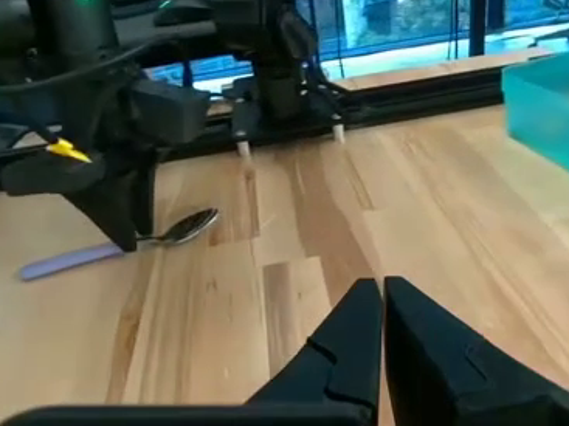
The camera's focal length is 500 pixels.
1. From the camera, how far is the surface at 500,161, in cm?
46.7
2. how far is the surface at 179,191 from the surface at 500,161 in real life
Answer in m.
0.316
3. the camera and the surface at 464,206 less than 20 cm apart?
nope
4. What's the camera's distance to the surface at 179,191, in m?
0.517
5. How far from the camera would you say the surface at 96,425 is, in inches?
1.4
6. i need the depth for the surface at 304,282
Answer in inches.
14.5
